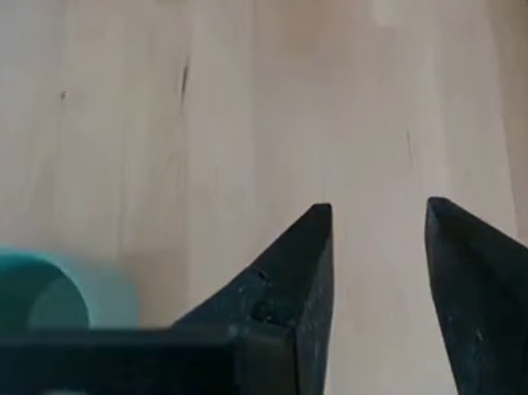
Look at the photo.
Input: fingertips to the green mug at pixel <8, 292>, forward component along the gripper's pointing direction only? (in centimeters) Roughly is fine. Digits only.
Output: 14
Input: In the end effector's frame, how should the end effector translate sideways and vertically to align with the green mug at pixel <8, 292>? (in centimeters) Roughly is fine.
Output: 20 to the left / 12 down
